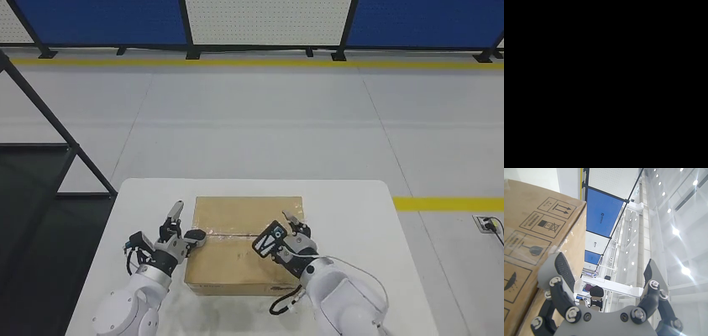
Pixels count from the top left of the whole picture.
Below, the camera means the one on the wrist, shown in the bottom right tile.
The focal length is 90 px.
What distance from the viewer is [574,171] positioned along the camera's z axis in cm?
149.3

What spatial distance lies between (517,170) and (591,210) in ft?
8.370

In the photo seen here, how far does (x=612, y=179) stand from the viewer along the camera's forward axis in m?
1.805

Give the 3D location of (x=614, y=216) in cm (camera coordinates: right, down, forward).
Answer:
(23.5, -99.0, 249.1)

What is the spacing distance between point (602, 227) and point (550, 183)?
270.4cm

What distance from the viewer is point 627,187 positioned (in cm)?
186.3

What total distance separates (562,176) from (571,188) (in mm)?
375

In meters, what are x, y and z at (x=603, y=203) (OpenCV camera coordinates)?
(-0.074, -1.242, 2.268)

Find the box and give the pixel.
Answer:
(528,235)

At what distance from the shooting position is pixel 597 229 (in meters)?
3.021

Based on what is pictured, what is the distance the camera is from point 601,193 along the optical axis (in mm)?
2075

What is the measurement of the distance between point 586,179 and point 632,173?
1002 mm

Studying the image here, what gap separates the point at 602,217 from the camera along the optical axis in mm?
2592

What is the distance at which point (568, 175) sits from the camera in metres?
1.377

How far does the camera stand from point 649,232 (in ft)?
27.278
